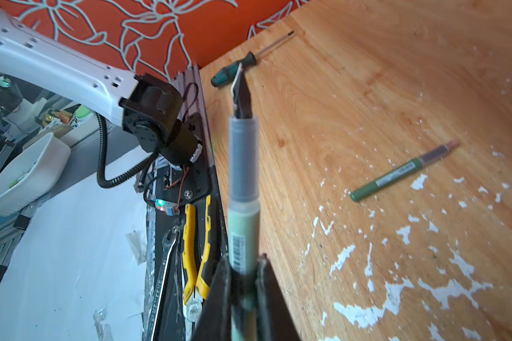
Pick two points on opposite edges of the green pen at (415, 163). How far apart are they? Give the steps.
Real size ~ 12.7 cm
Opposite edges: (351, 197), (458, 142)
Apparent size = sqrt((458 - 351)**2 + (197 - 142)**2) = 120 px
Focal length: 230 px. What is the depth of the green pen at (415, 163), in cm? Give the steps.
Distance = focal length * real size / apparent size = 230 * 12.7 / 120 = 24.3 cm
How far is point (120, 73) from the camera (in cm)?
33.4
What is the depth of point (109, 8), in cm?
54.9
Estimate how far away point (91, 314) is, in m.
0.34
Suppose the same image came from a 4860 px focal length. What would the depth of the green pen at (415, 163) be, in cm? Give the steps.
Distance = focal length * real size / apparent size = 4860 * 12.7 / 120 = 514.4 cm
